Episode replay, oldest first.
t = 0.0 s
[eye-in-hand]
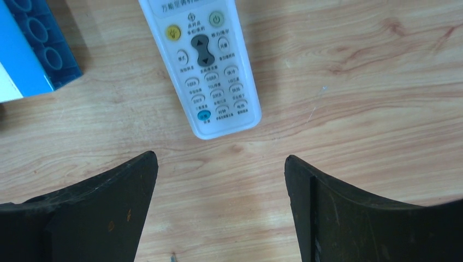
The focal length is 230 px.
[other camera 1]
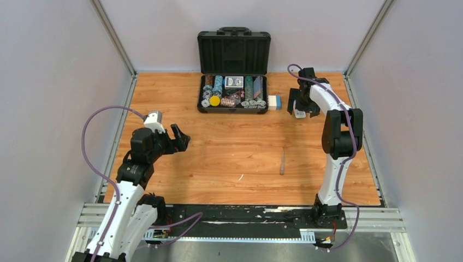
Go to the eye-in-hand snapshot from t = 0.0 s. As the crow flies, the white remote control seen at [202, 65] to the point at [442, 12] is 6.4in.
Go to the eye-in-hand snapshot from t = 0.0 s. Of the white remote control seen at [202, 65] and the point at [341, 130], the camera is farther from the point at [341, 130].
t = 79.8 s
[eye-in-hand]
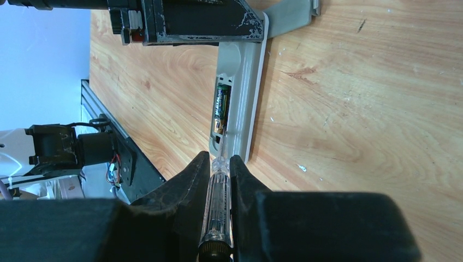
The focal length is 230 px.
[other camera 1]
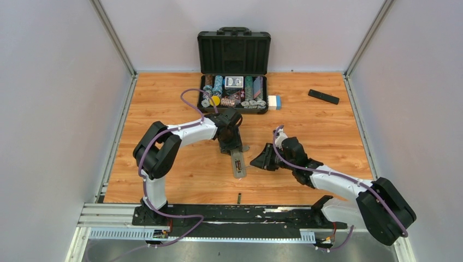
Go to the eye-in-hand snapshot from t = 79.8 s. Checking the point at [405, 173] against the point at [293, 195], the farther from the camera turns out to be the point at [405, 173].
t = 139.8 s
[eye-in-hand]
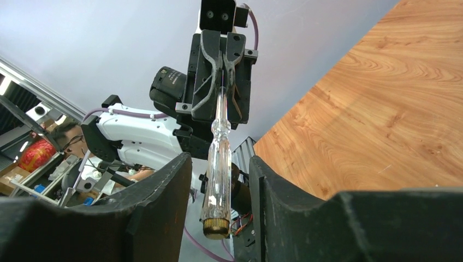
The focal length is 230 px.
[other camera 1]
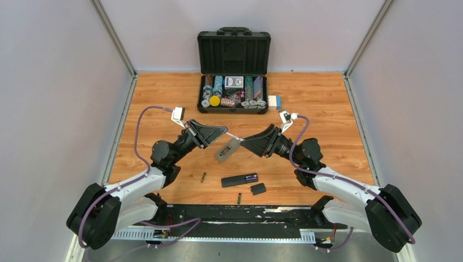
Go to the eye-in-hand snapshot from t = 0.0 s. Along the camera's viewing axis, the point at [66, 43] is 5.8in out.
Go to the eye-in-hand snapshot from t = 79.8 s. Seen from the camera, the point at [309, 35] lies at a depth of 6.6in.
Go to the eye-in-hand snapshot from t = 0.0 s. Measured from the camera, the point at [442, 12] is 6.0in away.
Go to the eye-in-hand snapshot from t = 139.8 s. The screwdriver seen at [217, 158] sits 5.3in from the camera.
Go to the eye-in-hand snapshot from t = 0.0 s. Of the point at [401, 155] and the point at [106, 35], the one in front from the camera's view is the point at [106, 35].
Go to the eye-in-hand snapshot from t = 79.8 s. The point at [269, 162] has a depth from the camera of 8.0in.
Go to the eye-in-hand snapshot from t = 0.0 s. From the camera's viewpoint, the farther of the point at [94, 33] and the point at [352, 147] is the point at [352, 147].
